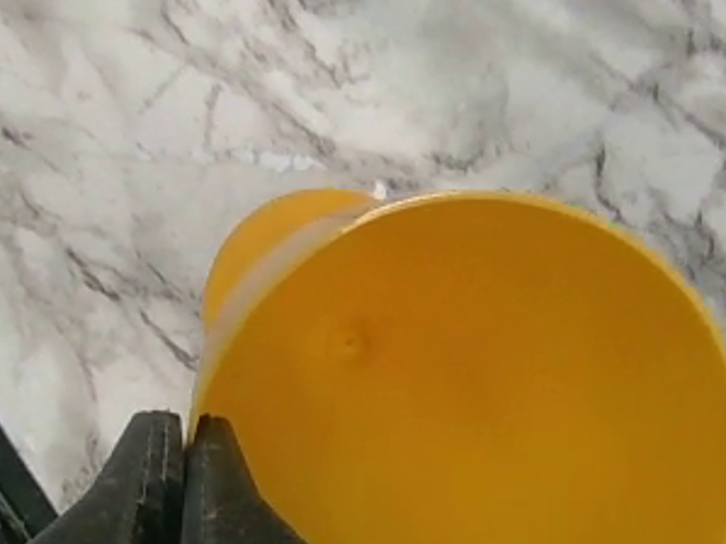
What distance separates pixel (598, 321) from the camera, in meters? About 0.174 meters.
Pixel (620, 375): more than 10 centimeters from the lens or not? yes
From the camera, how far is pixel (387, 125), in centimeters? Depth: 36.4 centimeters.
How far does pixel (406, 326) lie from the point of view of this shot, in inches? Maybe 7.7 inches.
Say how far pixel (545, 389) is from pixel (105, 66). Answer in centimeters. Close to 26.2 centimeters.
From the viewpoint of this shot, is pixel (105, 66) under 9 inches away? no
